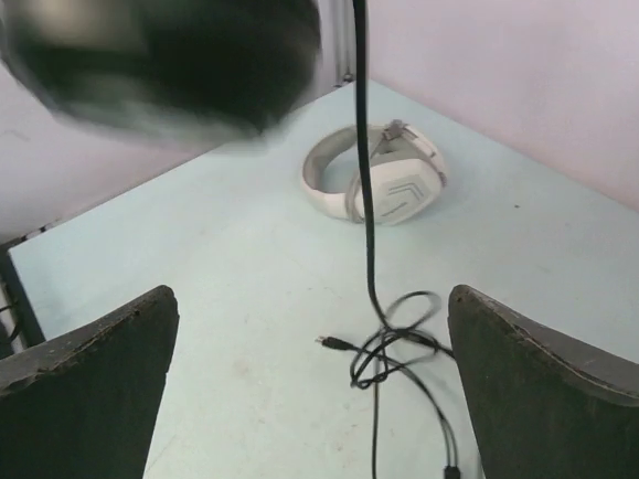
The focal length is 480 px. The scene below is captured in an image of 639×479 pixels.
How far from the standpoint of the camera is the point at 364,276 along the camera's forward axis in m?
0.601

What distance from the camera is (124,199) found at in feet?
2.453

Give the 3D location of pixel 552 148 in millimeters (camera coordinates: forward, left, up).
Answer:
(705, -345, 135)

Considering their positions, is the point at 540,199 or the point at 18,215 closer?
the point at 540,199

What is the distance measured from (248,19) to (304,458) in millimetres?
426

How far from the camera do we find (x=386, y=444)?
45.6 centimetres

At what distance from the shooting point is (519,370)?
9.8cm

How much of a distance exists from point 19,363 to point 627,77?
2.261ft

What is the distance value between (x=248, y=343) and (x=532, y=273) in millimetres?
353

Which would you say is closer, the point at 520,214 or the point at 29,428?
the point at 29,428

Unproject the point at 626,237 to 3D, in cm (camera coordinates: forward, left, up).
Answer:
(61.0, -39.4, 0.2)

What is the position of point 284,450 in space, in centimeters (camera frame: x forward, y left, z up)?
(46.0, 3.4, -20.5)

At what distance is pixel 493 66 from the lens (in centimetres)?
71.9

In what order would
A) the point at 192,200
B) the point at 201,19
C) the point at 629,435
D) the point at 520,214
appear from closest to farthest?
the point at 629,435 → the point at 201,19 → the point at 520,214 → the point at 192,200

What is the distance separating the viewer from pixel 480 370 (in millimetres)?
120

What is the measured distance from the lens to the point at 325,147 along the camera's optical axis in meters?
0.723

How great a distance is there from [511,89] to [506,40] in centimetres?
7.2

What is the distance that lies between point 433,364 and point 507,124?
1.418 feet

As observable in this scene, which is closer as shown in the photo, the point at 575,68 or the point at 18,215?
the point at 575,68

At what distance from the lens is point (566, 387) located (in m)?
0.079

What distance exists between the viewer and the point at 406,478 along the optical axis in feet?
1.423

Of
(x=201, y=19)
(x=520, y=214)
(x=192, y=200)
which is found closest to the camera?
(x=201, y=19)

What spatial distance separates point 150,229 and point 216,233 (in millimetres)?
103
